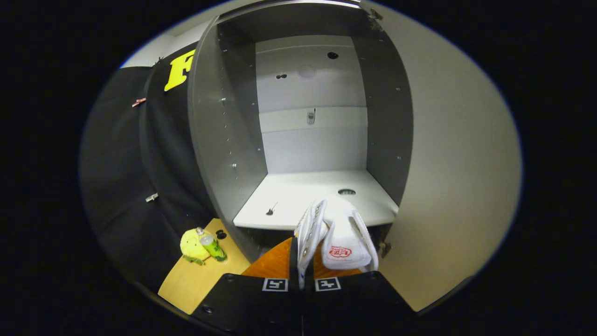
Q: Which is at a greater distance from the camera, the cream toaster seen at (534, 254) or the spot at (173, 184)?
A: Not visible.
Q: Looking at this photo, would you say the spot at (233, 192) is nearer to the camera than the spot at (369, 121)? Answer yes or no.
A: Yes.
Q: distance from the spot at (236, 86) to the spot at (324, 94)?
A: Roughly 261 mm.
